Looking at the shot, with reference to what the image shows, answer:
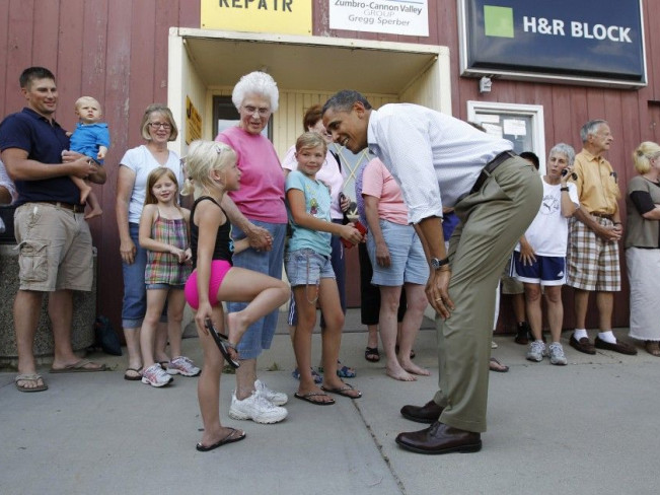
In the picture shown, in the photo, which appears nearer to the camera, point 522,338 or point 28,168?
point 28,168

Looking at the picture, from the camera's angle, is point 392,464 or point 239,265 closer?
point 392,464

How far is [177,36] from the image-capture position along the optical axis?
4.51 meters

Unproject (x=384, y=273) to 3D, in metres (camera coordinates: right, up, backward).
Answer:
(0.38, -0.18, -3.41)

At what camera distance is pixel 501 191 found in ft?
7.23

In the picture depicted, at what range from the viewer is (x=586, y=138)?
4.47 meters

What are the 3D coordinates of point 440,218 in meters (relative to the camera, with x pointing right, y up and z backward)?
(0.49, 0.13, -2.15)

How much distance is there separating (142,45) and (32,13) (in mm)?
957

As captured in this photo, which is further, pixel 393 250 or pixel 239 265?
pixel 393 250

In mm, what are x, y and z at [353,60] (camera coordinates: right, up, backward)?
(240, 1913, -5024)

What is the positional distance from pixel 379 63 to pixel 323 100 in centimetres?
97

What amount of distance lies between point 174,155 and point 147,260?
843mm

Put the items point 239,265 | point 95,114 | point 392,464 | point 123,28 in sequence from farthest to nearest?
point 123,28
point 95,114
point 239,265
point 392,464

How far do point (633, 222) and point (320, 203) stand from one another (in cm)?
331

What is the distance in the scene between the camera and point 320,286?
9.61 ft

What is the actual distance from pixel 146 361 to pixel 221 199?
153 cm

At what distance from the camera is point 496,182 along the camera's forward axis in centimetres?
225

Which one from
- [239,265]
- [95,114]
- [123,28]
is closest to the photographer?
[239,265]

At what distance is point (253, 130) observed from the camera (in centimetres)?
276

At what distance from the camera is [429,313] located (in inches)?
202

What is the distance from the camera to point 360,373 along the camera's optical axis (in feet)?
11.4

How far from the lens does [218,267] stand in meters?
2.24

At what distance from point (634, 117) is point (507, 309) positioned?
2.58 m
